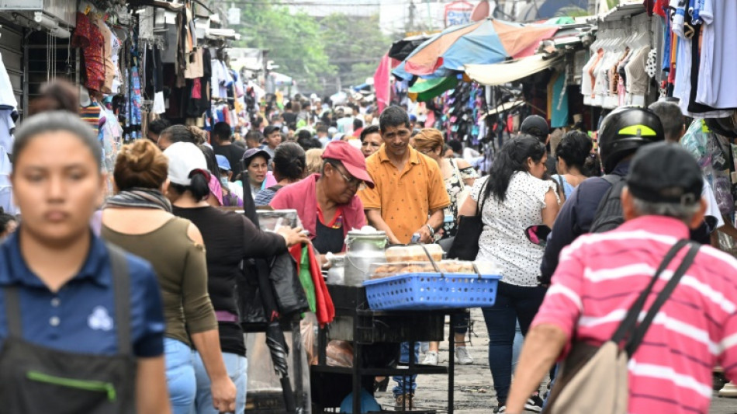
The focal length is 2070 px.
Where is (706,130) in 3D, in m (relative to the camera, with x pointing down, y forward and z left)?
(-0.59, 15.91, -2.60)

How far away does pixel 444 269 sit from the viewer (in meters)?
11.8

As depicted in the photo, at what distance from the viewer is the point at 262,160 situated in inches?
794

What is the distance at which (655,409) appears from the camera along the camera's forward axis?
6.34 m

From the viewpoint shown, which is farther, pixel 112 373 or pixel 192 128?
pixel 192 128

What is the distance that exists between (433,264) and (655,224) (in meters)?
5.28

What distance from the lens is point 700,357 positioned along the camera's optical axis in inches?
251

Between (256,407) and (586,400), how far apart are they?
5471 mm

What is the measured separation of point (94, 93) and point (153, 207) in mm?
12145

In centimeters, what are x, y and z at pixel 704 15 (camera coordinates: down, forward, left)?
(-128, 1386, -225)

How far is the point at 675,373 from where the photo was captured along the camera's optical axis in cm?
632

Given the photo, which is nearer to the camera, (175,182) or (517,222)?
(175,182)

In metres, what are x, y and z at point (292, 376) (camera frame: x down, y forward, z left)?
(0.96, 11.68, 0.43)

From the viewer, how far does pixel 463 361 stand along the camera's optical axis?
19.5 m

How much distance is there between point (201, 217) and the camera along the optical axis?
9.81 meters

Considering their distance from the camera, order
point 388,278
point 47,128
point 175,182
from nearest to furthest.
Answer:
point 47,128, point 175,182, point 388,278

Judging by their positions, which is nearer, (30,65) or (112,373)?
(112,373)

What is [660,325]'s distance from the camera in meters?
6.32

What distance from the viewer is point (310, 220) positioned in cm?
1358

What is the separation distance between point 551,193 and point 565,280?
819 cm

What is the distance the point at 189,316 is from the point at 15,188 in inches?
140

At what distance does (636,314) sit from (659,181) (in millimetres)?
453

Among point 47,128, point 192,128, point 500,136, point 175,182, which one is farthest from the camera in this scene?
point 500,136
